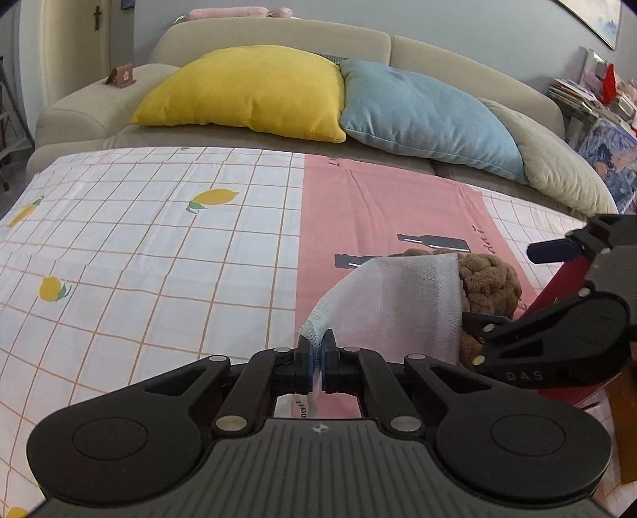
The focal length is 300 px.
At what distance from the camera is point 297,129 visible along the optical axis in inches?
18.81

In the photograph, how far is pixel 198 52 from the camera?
35.15 inches

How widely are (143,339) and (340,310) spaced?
0.519ft

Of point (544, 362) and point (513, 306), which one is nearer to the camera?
point (544, 362)

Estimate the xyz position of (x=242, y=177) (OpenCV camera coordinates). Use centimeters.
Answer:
(-10.6, -12.0, 38.2)

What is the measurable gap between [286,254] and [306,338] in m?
0.170

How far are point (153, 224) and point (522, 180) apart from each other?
0.698 metres

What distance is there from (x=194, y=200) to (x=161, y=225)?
5.8 centimetres

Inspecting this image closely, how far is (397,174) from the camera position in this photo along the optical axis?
450mm

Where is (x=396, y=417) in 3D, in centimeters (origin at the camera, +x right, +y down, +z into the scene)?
(1.8, 3.5, 6.2)

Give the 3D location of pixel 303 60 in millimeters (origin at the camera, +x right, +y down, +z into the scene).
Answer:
(-38, -469, 559)

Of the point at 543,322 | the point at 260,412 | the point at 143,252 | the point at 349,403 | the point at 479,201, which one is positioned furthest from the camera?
the point at 479,201

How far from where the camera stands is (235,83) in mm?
459

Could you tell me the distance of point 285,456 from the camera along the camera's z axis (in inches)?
1.96

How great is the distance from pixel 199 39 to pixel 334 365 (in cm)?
132.8

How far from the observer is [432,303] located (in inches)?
7.22

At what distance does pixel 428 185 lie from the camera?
0.440 meters

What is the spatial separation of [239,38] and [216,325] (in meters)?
1.184

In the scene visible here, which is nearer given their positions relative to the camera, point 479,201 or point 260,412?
point 260,412

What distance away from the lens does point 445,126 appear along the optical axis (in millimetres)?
481

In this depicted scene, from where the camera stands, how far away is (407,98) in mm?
499

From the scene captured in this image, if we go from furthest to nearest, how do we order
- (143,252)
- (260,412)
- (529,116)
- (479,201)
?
(529,116) → (479,201) → (143,252) → (260,412)

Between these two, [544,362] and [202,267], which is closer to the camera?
[544,362]
